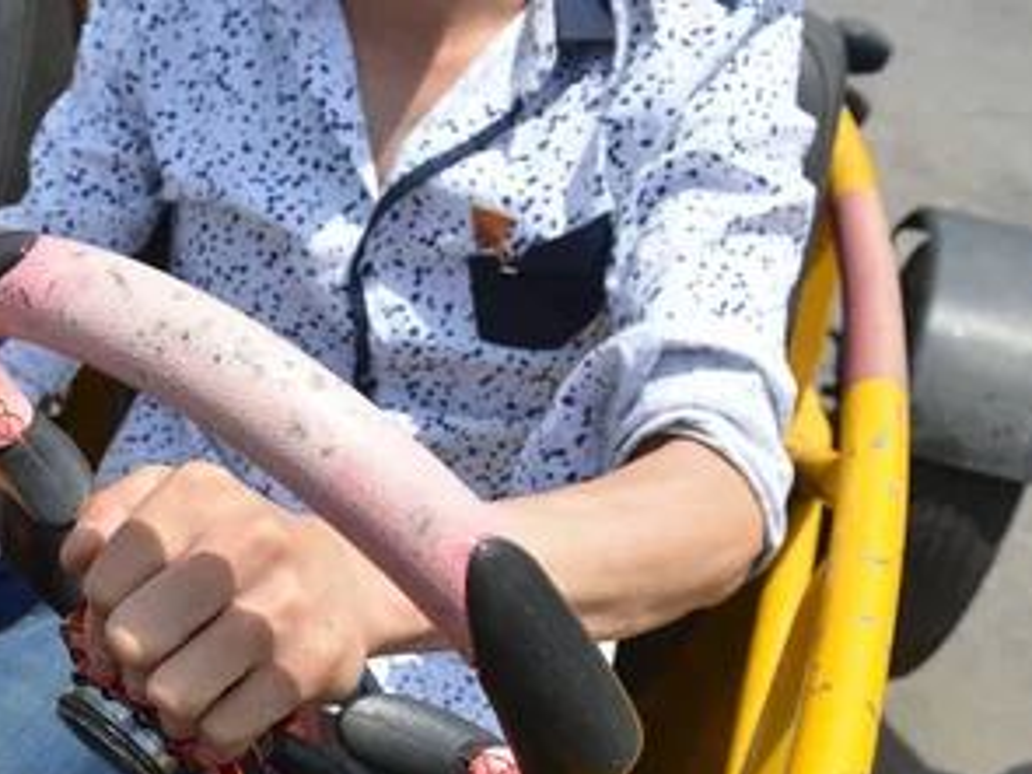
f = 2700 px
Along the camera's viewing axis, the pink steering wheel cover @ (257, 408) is 98 centimeters out.
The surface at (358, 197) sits 143 centimeters from the camera.
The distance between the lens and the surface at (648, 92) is 139 centimeters.
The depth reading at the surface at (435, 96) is 142 centimeters.
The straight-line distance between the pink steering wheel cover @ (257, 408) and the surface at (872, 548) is 49 centimeters.
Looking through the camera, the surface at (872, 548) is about 136 centimeters away.
